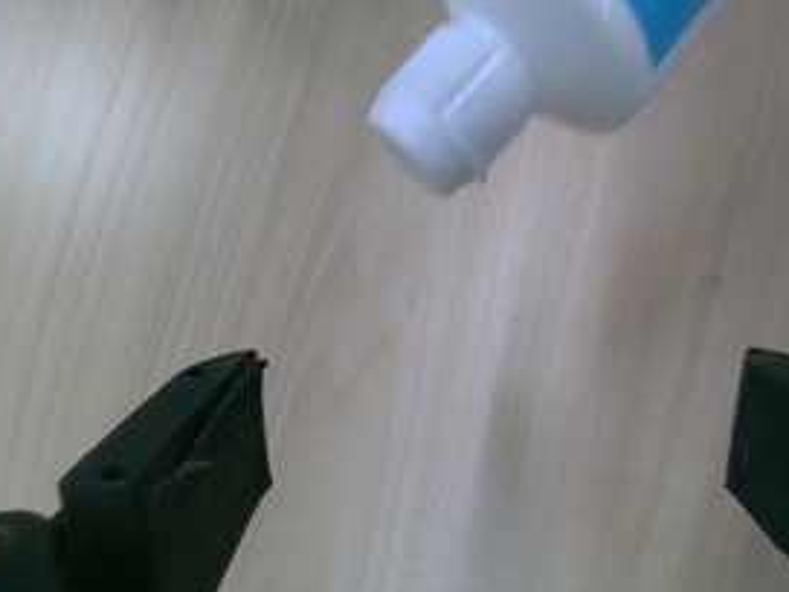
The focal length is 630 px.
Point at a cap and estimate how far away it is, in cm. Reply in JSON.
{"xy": [456, 103], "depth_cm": 7.8}
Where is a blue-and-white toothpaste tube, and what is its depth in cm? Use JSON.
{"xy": [567, 59], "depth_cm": 7.6}
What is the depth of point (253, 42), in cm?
22.3
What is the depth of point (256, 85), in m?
0.220
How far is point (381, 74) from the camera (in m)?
0.208
